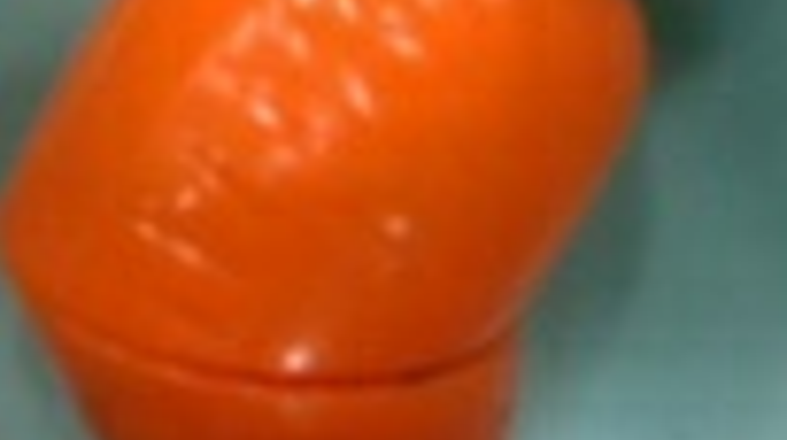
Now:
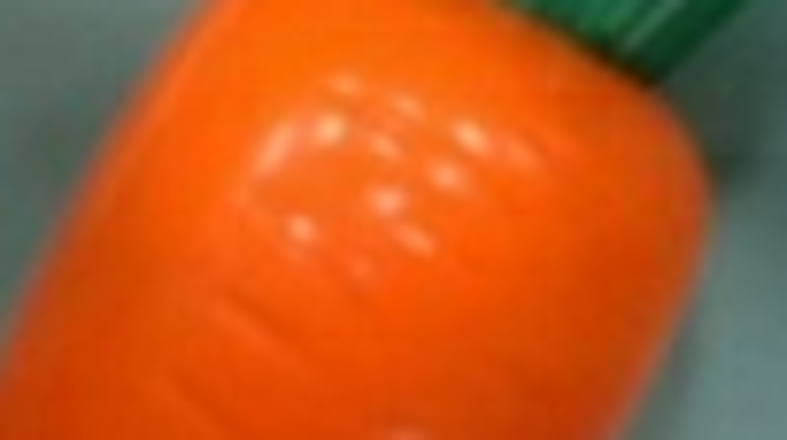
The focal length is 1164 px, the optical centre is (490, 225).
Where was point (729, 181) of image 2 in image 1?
[686, 63]
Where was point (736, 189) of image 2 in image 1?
[693, 70]
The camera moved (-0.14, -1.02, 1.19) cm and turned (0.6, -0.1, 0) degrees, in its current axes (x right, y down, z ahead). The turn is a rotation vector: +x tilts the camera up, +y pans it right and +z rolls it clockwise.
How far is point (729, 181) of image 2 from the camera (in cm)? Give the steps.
Match in image 1: (686, 63)
Lens distortion: small
Corrected for the turn = (686, 63) rotated by (-0.6, 0.1, 0) degrees = (688, 75)
Shift in y = 75 − 181 = -106 px
Pixels from centre = 75 − 225 = -150 px
Depth = (focal length × move down − pixels from centre × move ahead) ÷ shift = (1164 × (-1.02) − (-150) × 1.19) ÷ (-106) = (-1187.28 − (-178.5)) ÷ (-106) = -1008.78 ÷ (-106) = 9.5 cm
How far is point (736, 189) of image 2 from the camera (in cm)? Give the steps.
Match in image 1: (693, 70)
Lens distortion: small
Corrected for the turn = (693, 70) rotated by (-0.6, 0.1, 0) degrees = (695, 82)
Shift in y = 82 − 189 = -107 px
Pixels from centre = 82 − 225 = -143 px
Depth = (focal length × move down − pixels from centre × move ahead) ÷ shift = (1164 × (-1.02) − (-143) × 1.19) ÷ (-107) = (-1187.28 − (-170.17)) ÷ (-107) = -1017.11 ÷ (-107) = 9.5 cm
